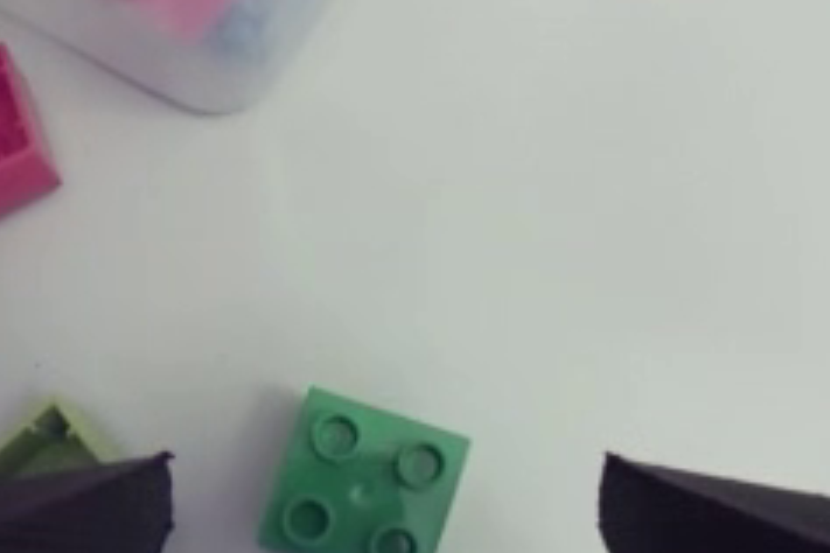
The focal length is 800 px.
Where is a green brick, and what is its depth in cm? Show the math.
Position in the image: (369, 470)
Opposite edges: (281, 464), (447, 520)
Span in pixels = sqrt((447 - 281)^2 + (520 - 464)^2) = 175 px
True span: about 3.2 cm
Depth = focal length * true span / span in pixels = 800 * 3.2 / 175 = 14.6 cm
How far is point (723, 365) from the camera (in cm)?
17.2
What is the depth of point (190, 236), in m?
0.172
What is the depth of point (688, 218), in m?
0.182
